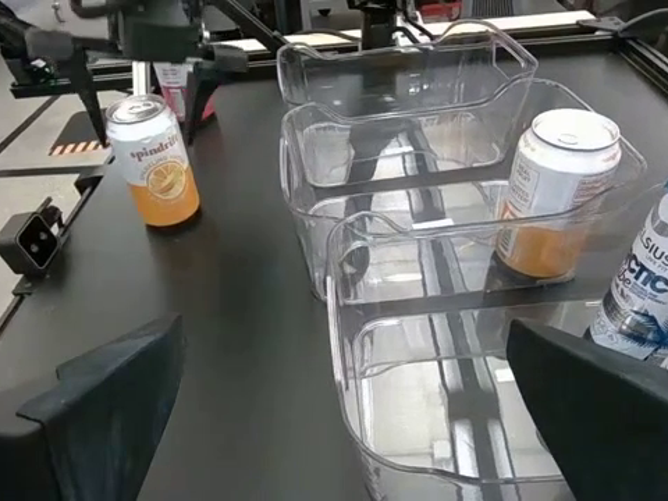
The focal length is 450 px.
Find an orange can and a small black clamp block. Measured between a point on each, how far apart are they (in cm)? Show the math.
Orange can: pixel (152, 160), depth ≈ 41.7 cm
Small black clamp block: pixel (28, 241), depth ≈ 43.1 cm
Offset across the image ≈ 14.5 cm
Depth offset = 43.1 - 41.7 = 1.4 cm
Total distance = √(offset across the image² + depth offset²) = √(14.5² + 1.4²) = 14.6 cm
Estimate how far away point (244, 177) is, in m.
0.540
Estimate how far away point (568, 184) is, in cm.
30.1
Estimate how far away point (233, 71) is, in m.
0.428
